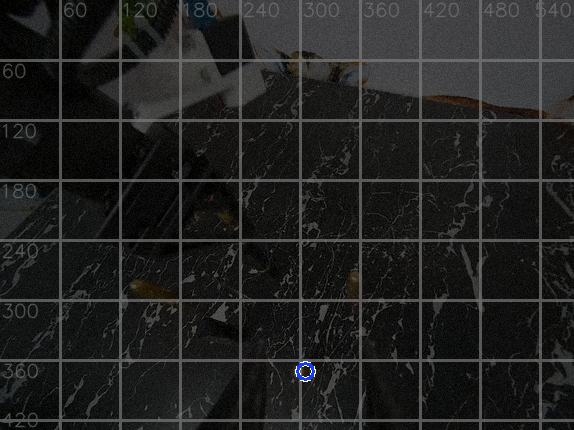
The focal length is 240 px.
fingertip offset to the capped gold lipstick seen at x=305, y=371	Left by 0in, down by 5in, forward by 3in.
